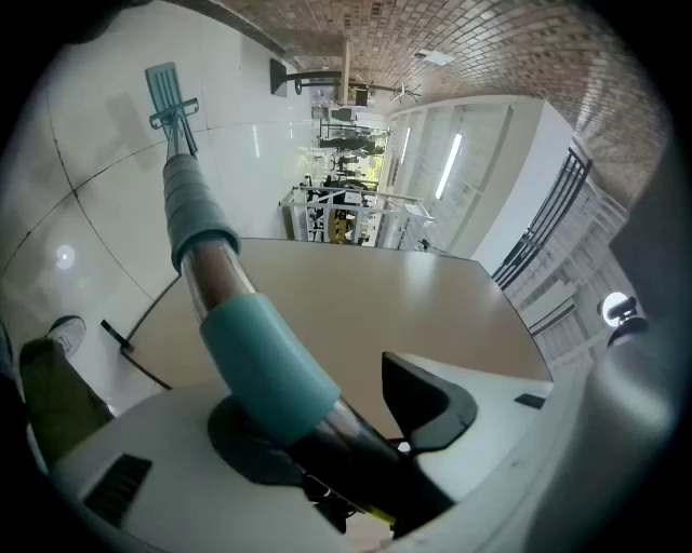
Under 0.22 m from the camera, the spot at pixel (x=482, y=337)? (Y/N)
Answer: N
Checking: how far is the spot at pixel (x=282, y=160) from my camera right now? Answer in a sentence.
Answer: The camera sees the spot at pixel (x=282, y=160) at a depth of 1.586 m.
What's the distance from my viewpoint to the spot at pixel (x=493, y=286)? Answer in a sentence.
Answer: From the look of it, the spot at pixel (x=493, y=286) is 0.741 m from the camera.
Distance between the spot at pixel (x=482, y=337) and the spot at pixel (x=341, y=224) please
Answer in a sentence.
Answer: The Euclidean distance from the spot at pixel (x=482, y=337) to the spot at pixel (x=341, y=224) measures 1.770 m.
How much distance separates the camera from the spot at pixel (x=448, y=279)? Answer in a sentence.
Answer: Measured from the camera, the spot at pixel (x=448, y=279) is 0.749 m away.
